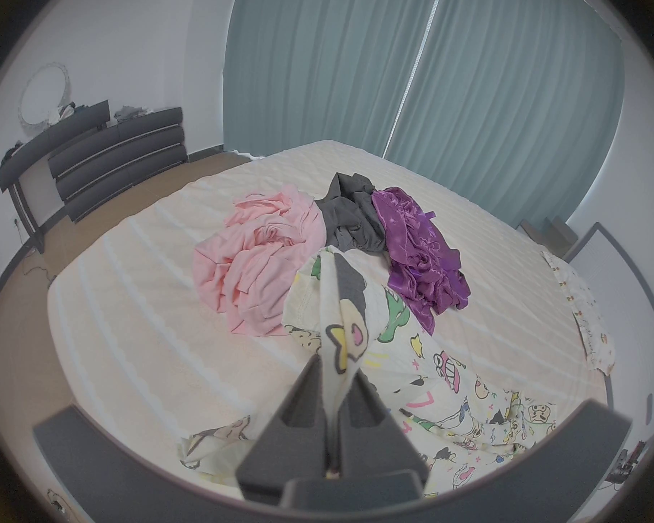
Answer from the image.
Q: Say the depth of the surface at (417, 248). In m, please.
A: 0.33 m or so.
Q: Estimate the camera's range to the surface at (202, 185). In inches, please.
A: Depth: 18 in.
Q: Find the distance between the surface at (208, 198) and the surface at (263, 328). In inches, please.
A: Close to 15 in.
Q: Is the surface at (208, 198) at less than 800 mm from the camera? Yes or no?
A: yes
